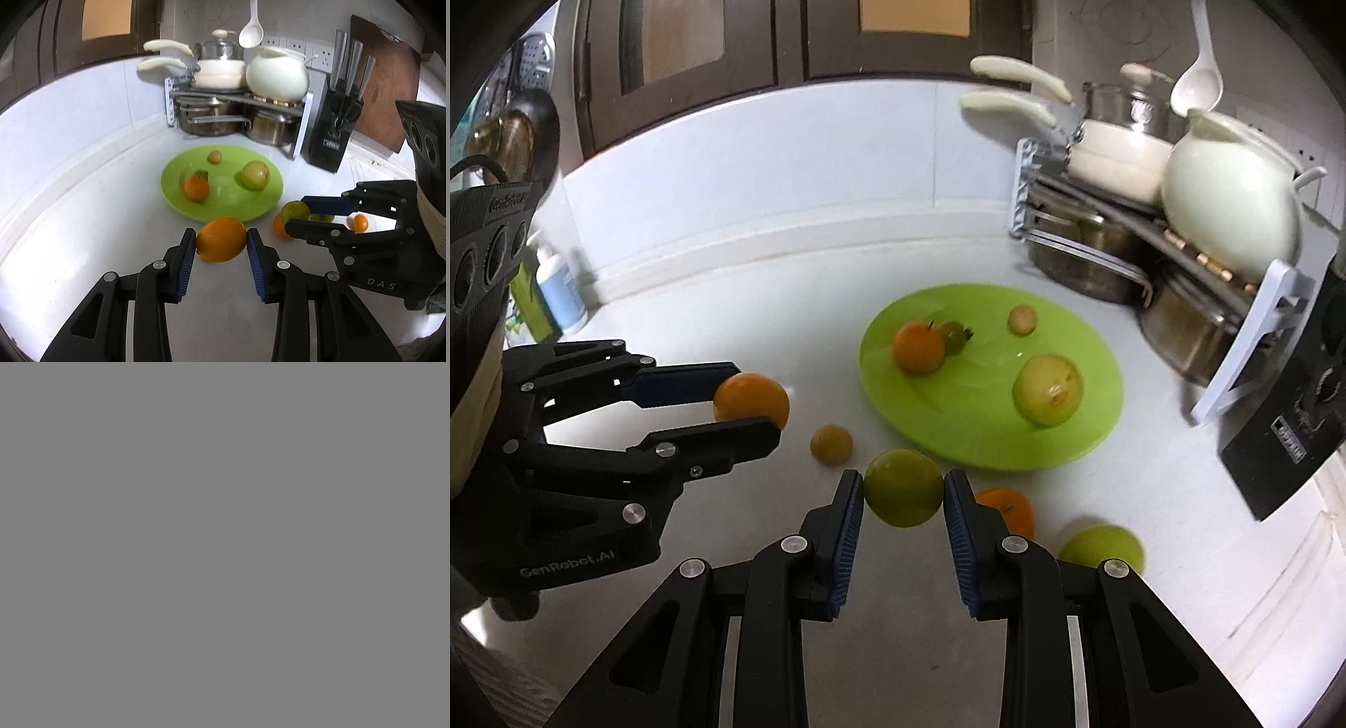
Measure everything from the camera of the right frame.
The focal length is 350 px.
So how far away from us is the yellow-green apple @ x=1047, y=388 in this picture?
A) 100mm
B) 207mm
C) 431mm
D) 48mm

B

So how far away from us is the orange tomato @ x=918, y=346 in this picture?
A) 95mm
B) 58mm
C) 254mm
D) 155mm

C

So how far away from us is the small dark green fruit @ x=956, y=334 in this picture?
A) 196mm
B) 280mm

B

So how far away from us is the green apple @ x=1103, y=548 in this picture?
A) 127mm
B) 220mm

A

